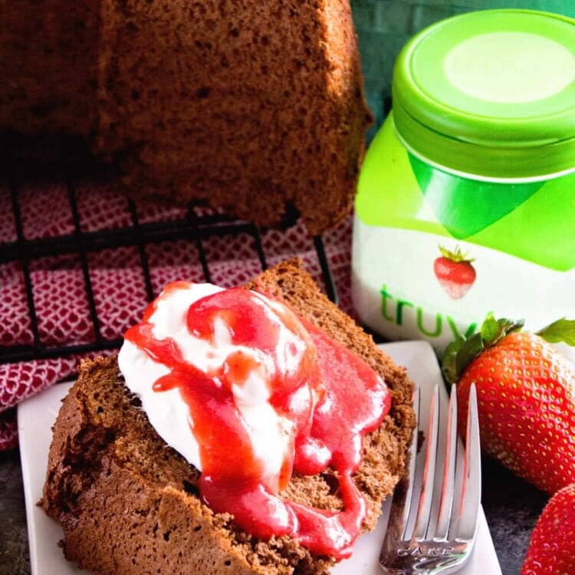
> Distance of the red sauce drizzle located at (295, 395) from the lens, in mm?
406
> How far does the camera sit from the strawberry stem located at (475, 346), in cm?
44.8
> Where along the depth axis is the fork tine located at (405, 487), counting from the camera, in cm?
42.5
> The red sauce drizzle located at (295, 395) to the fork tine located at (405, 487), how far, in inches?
1.8
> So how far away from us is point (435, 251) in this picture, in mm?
456
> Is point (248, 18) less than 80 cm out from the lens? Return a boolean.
true
